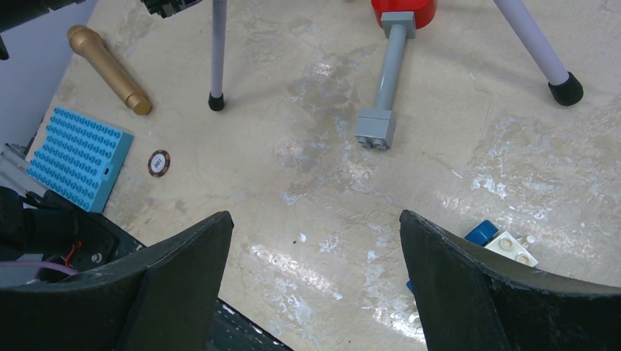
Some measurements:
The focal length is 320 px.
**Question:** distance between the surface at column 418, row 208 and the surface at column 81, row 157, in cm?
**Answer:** Roughly 50.1 centimetres.

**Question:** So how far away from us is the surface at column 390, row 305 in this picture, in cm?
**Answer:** I'd say 29.8 centimetres.

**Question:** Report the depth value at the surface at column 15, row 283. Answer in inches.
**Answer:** Maybe 20.4 inches.

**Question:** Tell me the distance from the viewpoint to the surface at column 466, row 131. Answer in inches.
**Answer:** The camera is 11.9 inches from the surface at column 466, row 131.

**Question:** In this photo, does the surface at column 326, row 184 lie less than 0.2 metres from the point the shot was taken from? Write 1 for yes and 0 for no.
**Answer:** 0

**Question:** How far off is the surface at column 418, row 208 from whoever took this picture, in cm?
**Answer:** Its depth is about 30.5 centimetres.

